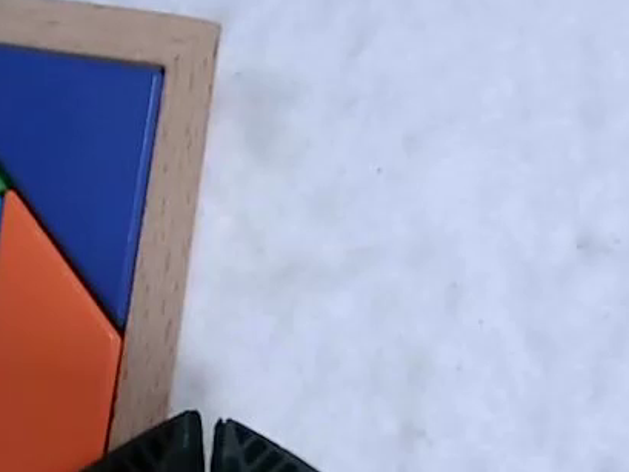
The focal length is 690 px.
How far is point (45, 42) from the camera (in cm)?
13.9
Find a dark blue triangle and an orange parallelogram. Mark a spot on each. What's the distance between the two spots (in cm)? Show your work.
Dark blue triangle: at (59, 154), depth ≈ 13.6 cm
Orange parallelogram: at (40, 365), depth ≈ 13.3 cm
Gap across the image ≈ 4.1 cm
Depth gap = 13.6 - 13.3 = 0.3 cm
Distance = √(gap across the image² + depth gap²) = √(4.1² + 0.3²) = 4.1 cm
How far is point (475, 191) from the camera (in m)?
0.146
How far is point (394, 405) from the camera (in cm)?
14.2
